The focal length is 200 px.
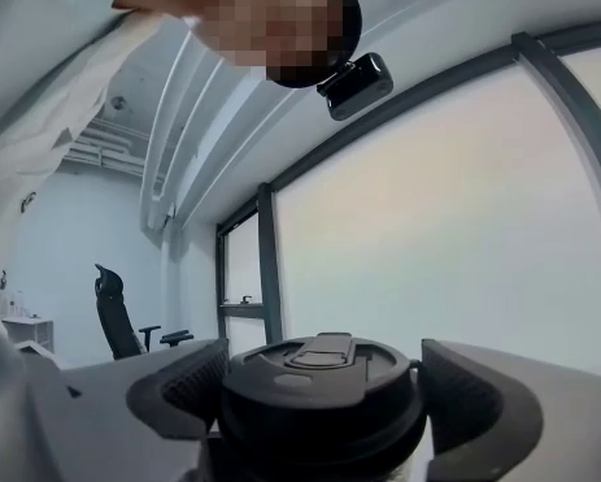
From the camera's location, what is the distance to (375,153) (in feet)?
2.904

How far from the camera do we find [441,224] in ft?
2.055

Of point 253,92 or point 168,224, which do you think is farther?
point 168,224

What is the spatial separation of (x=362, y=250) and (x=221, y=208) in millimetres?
1476

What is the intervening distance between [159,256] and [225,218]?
4.155 feet

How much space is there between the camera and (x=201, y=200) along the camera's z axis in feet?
5.445

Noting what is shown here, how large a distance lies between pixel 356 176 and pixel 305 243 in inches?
19.06

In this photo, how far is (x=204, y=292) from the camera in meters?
1.919

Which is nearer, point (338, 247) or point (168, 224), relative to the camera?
point (338, 247)

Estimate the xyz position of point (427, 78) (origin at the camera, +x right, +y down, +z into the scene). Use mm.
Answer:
(566, -757, 637)

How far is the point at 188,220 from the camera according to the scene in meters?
2.089

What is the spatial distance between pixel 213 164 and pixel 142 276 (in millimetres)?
1866

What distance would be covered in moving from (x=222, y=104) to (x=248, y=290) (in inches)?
53.15

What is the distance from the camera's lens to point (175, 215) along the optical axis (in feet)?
7.270

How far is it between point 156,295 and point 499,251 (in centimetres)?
319.0

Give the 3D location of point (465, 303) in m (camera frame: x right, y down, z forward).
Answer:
(0.566, 0.215, 0.522)

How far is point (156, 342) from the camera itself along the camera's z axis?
1.881 meters

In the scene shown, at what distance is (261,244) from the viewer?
1.355 meters

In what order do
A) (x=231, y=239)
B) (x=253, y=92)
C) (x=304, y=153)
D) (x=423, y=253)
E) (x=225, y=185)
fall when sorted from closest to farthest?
(x=423, y=253) → (x=253, y=92) → (x=304, y=153) → (x=225, y=185) → (x=231, y=239)

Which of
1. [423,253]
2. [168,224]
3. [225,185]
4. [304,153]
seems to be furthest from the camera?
[168,224]

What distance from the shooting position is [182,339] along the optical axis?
4.168ft

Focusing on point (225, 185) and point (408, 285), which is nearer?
point (408, 285)

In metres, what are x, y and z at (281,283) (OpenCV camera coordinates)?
(-0.133, 0.287, 1.290)
